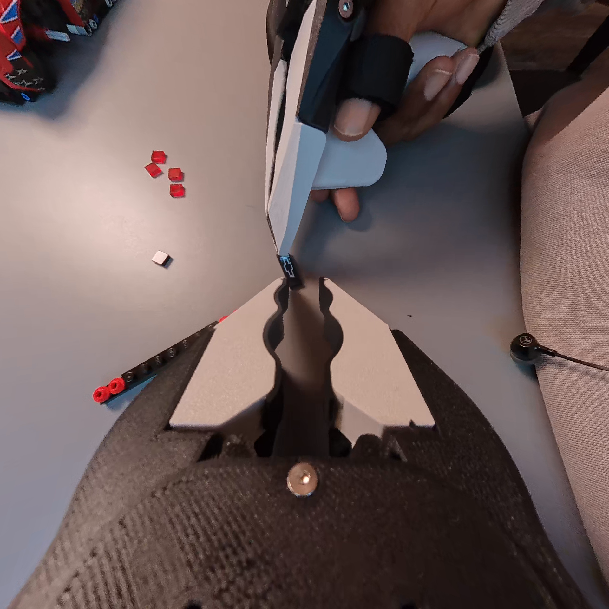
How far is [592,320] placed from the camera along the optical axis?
126 millimetres

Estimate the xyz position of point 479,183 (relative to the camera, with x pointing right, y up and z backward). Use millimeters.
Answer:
(127, 87, -185)

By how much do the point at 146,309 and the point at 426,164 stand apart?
0.217 meters

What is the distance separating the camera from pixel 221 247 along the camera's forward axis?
0.167 meters

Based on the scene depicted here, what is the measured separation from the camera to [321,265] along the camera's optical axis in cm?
16.5

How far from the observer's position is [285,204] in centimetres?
13.0

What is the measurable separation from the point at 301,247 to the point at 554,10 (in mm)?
2265

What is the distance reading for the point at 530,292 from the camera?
0.503ft

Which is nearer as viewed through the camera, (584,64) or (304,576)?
(304,576)

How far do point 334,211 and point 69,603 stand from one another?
18.5cm

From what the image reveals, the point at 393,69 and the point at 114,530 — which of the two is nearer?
the point at 114,530

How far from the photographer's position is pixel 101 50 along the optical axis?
218 millimetres

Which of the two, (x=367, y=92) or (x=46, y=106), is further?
(x=46, y=106)

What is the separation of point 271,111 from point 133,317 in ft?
0.477

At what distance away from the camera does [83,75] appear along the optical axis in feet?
0.685

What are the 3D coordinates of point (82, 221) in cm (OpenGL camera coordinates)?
(-14.8, 5.5, -17.0)

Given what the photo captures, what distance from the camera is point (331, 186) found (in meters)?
0.135
